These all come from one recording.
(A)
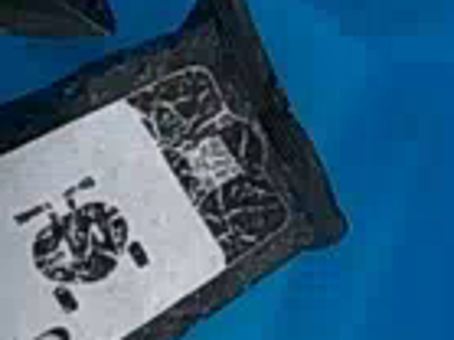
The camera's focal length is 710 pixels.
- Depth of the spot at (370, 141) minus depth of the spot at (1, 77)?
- Seen from the camera, the spot at (370, 141) lies further off than the spot at (1, 77) by about 0.069 meters.
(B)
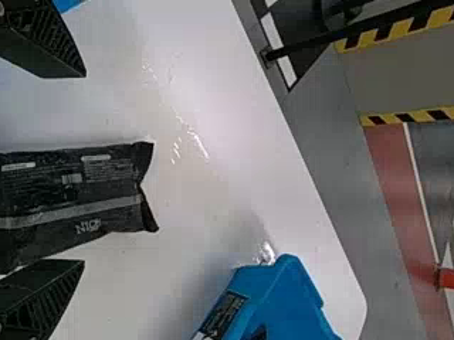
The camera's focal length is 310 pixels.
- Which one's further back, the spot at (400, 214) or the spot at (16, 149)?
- In this photo, of the spot at (400, 214) and the spot at (16, 149), the more distant one is the spot at (400, 214).
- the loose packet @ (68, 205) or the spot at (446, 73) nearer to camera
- Comparing the loose packet @ (68, 205) with the spot at (446, 73), the nearer to the camera is the loose packet @ (68, 205).
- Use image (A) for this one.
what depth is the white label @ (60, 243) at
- Relative to the camera, the white label @ (60, 243) sits at a depth of 0.192 meters.
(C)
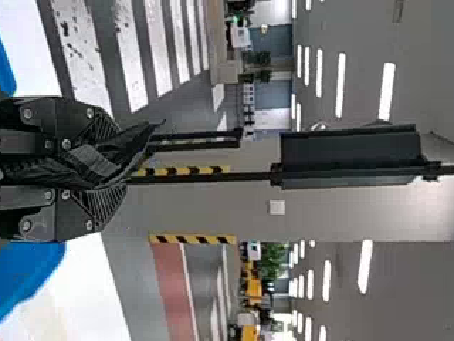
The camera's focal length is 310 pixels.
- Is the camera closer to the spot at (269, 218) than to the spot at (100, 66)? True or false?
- false
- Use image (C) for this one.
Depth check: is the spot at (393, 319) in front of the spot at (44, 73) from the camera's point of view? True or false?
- false
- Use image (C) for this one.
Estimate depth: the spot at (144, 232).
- The photo places the spot at (144, 232) at a depth of 2.696 meters.
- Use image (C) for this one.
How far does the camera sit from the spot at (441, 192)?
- From the lens, the spot at (441, 192) is about 2.355 meters away.
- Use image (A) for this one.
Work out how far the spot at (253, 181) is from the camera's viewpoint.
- The range from the camera to the spot at (253, 181) is 0.219 meters.
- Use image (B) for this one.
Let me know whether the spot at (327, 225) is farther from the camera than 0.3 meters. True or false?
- true
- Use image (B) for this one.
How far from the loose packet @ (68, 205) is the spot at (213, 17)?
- Measured in 3D, the distance from the spot at (213, 17) to the loose packet @ (68, 205) is 0.268 meters.
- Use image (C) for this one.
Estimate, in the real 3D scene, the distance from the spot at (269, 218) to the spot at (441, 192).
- The segment joining the spot at (269, 218) and the spot at (441, 192) has a length of 1.326 meters.
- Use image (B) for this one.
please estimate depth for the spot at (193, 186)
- The distance between the camera and the spot at (193, 186) comes out to 0.344 meters.
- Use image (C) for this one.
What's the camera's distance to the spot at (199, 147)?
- The depth at the spot at (199, 147) is 2.438 meters.
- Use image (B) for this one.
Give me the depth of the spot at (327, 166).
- The estimated depth of the spot at (327, 166) from the camera is 2.133 meters.
